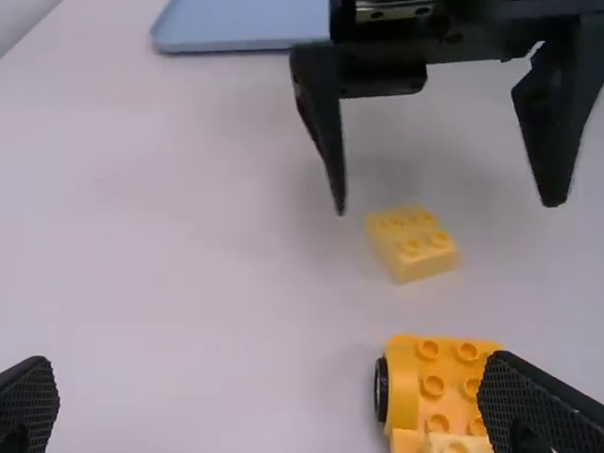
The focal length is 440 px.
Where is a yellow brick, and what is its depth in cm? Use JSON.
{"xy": [417, 250], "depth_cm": 23.4}
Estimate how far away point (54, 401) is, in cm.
9.5
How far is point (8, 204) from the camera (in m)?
0.318
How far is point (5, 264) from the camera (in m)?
0.279
